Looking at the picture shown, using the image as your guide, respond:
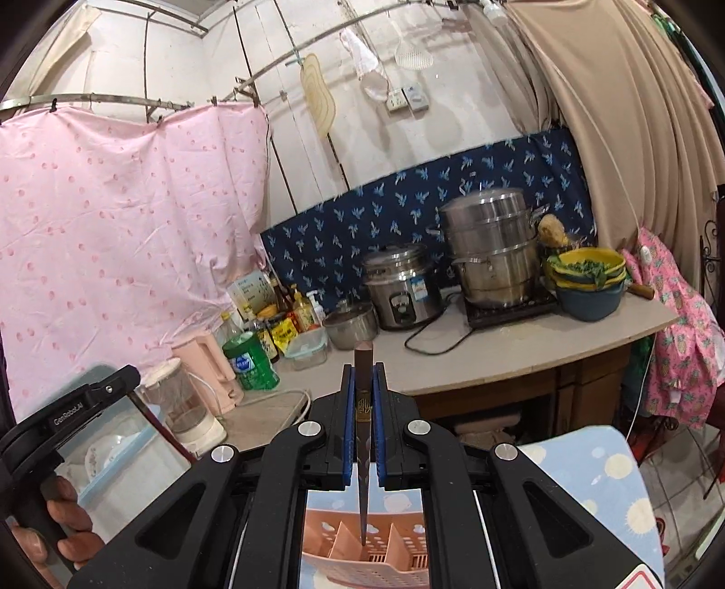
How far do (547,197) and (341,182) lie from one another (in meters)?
0.87

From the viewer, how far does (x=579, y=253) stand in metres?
0.66

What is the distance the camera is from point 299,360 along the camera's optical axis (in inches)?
35.27

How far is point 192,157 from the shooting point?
0.86m

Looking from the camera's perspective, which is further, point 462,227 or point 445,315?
point 445,315

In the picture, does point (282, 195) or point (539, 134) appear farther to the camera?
point (282, 195)

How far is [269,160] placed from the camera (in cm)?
120.8

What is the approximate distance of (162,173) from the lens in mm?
769

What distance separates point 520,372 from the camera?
1.784 ft

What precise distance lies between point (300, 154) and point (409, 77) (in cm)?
62.4

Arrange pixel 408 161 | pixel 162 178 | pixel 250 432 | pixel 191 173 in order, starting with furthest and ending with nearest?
1. pixel 408 161
2. pixel 191 173
3. pixel 162 178
4. pixel 250 432

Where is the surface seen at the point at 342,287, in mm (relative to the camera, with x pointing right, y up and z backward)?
(-102, 80, -1287)

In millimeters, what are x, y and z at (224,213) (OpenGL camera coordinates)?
(-573, 373, -1007)

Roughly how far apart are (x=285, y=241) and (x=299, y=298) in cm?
30.5

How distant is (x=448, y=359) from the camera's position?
2.254ft

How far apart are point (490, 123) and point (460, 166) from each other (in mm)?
302

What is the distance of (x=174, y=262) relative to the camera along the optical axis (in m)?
0.79
